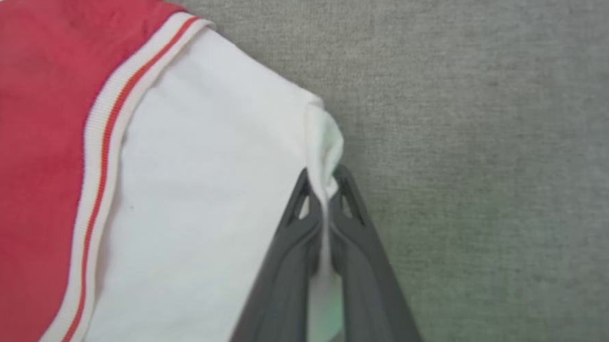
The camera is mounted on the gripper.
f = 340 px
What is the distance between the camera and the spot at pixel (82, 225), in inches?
5.5 in
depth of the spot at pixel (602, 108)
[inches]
4.4 in
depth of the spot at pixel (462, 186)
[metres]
0.120 m
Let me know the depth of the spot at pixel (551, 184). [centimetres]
11.3 cm
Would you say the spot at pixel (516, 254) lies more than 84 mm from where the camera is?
yes
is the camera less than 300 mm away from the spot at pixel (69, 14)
yes
